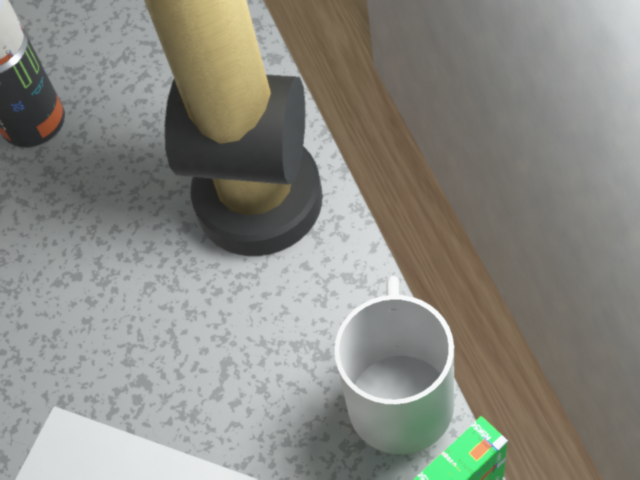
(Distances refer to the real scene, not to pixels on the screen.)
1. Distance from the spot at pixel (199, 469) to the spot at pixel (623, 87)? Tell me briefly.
roughly 52.0 cm
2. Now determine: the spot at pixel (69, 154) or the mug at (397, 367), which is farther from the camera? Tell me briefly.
That would be the spot at pixel (69, 154).
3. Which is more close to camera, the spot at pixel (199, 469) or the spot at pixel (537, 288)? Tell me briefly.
It looks like the spot at pixel (199, 469) is nearer.
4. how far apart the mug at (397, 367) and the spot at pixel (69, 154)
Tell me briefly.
About 39.4 cm.
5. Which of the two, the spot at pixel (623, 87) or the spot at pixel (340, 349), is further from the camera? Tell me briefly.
The spot at pixel (623, 87), by depth.
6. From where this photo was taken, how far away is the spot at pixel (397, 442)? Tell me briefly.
Close to 89.5 cm.
